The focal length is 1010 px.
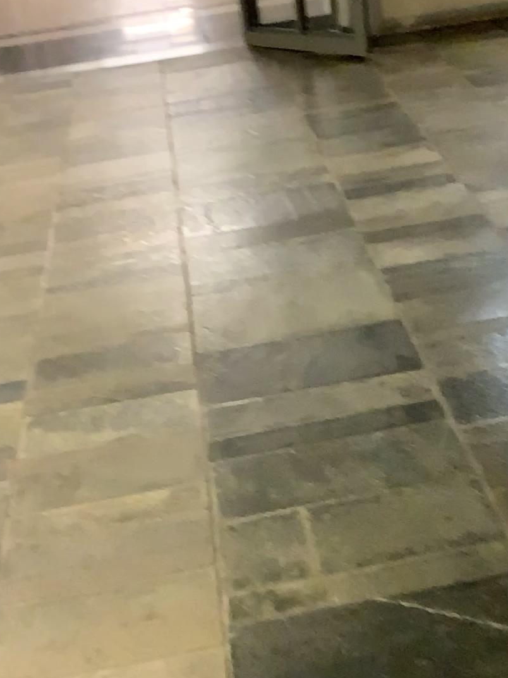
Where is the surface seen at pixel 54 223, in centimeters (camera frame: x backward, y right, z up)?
(-377, -73, 42)

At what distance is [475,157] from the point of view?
383 cm

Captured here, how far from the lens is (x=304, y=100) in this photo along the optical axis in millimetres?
4722

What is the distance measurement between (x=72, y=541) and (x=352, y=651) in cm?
69

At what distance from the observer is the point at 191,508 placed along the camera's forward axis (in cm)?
219

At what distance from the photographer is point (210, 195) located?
3807 mm

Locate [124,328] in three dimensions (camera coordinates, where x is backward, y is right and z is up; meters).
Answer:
(-2.98, -0.38, 0.03)

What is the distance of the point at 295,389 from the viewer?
2556mm

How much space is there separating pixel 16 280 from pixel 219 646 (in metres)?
1.88

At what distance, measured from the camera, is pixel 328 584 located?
1.93 meters

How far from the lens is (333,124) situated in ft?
14.3

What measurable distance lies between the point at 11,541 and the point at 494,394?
117 centimetres

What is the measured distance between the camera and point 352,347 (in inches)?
106

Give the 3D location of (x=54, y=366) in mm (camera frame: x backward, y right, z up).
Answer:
(-2845, -557, -78)

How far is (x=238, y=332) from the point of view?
9.37 ft
